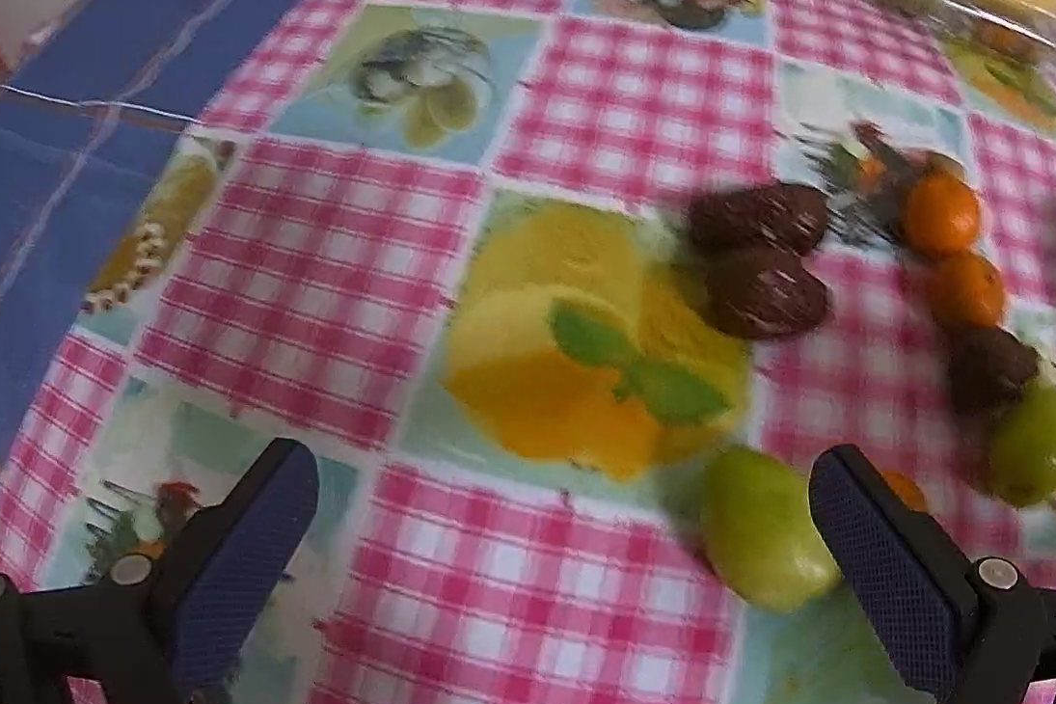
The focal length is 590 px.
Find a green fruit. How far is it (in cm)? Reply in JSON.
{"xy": [766, 546], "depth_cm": 14.3}
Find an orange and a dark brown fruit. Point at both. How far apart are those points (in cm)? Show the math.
Orange: at (942, 206), depth ≈ 21.6 cm
Dark brown fruit: at (766, 293), depth ≈ 19.3 cm
Offset in the image plane ≈ 10.2 cm
Depth offset = 21.6 − 19.3 = 2.3 cm
Straight-line distance = √(offset in the image plane² + depth offset²) = √(10.2² + 2.3²) = 10.5 cm
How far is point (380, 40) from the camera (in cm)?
30.8
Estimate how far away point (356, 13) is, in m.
0.322
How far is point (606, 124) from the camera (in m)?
0.272
